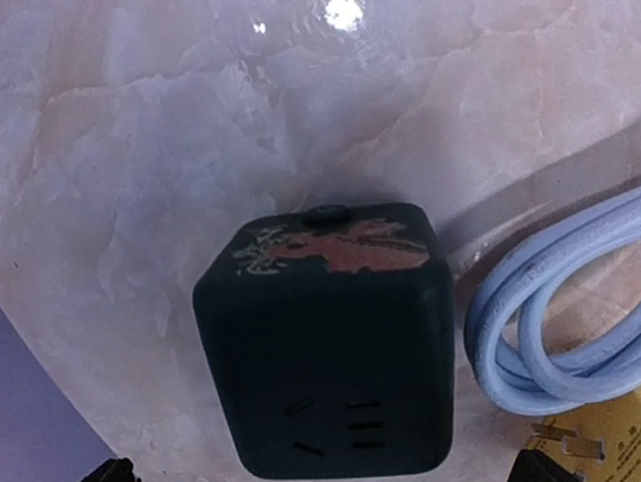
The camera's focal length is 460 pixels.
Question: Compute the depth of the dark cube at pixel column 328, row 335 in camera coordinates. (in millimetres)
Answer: 92 mm

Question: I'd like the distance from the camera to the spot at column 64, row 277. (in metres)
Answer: 0.160 m

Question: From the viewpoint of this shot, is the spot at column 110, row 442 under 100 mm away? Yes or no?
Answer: No

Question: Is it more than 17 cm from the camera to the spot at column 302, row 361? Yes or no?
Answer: No

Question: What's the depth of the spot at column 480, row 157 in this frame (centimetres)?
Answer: 13.2 cm

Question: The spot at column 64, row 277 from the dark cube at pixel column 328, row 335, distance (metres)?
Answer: 0.122 m

